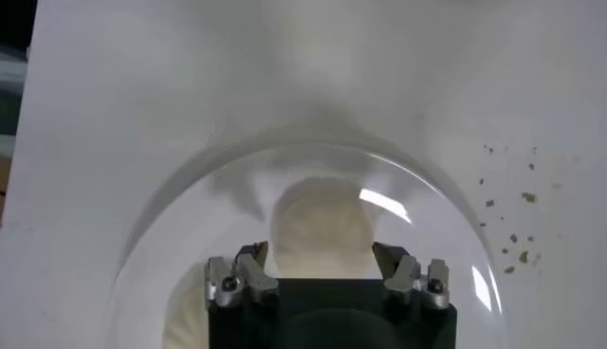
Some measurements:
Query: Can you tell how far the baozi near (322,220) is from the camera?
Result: About 0.247m.
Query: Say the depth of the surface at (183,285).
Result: Its depth is about 0.241m.
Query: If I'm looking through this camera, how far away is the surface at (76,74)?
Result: It's about 0.251m away.
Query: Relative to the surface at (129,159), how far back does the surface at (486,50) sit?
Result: 0.045m farther.
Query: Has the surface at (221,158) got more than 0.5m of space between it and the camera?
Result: no
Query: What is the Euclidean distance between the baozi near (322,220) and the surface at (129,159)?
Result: Estimated: 0.164m.
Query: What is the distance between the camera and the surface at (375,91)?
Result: 0.283m, roughly.
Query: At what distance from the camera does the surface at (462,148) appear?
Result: The camera is 0.292m from the surface at (462,148).
